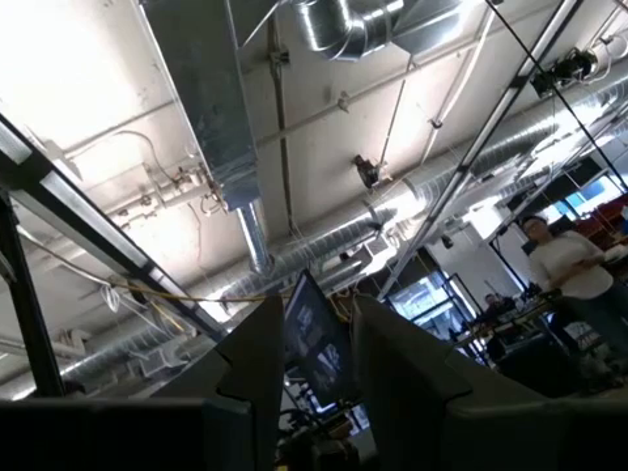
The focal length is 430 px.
The spot at (185, 109) sits 213 centimeters from the camera.
Looking at the spot at (365, 270) and the spot at (565, 66), what sits nearer the lens is the spot at (565, 66).
The spot at (255, 254) appears at a camera distance of 426 centimeters.
The spot at (318, 111) appears at a camera distance of 323 centimeters.
